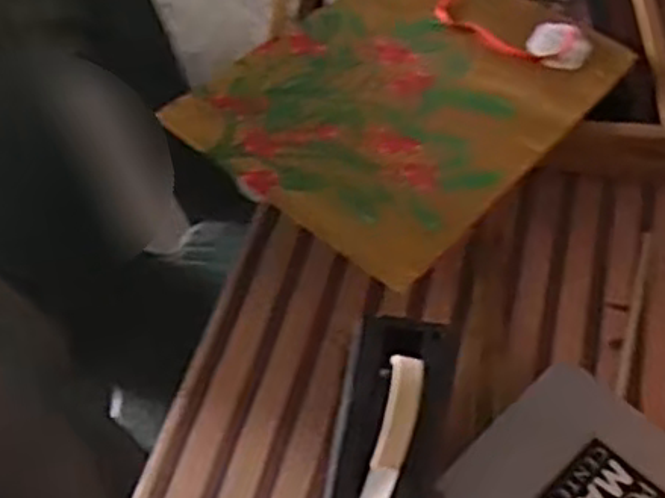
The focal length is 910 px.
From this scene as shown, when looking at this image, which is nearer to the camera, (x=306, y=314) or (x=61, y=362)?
(x=306, y=314)

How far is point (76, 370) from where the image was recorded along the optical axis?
1099 mm

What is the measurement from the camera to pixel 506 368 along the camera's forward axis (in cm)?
80.3

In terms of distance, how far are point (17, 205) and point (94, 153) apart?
0.137 meters

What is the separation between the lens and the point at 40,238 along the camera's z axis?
106.2cm

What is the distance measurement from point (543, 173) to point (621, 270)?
13.9 cm

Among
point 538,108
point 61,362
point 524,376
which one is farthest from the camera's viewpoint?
point 61,362

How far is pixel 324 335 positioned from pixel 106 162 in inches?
18.42

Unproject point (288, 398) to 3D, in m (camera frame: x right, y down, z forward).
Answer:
(-0.038, 0.129, 0.783)

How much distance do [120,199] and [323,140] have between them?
394 millimetres

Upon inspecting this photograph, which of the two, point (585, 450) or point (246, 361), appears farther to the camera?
point (246, 361)

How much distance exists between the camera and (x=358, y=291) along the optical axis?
2.749 feet

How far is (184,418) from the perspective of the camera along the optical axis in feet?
2.531

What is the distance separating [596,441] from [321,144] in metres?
0.374

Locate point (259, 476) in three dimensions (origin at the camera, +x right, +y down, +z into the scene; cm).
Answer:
(-6.0, 18.7, 74.5)

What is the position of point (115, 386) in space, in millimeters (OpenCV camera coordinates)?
(-269, 172, 1145)

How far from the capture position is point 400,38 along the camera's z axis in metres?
0.996

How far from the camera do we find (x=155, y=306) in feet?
4.005

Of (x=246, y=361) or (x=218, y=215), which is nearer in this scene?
(x=246, y=361)

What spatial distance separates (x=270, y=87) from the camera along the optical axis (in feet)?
2.987

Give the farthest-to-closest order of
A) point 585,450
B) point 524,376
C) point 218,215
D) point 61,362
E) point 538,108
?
1. point 218,215
2. point 61,362
3. point 538,108
4. point 524,376
5. point 585,450

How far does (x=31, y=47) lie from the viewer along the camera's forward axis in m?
1.010

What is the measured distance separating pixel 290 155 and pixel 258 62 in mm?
121
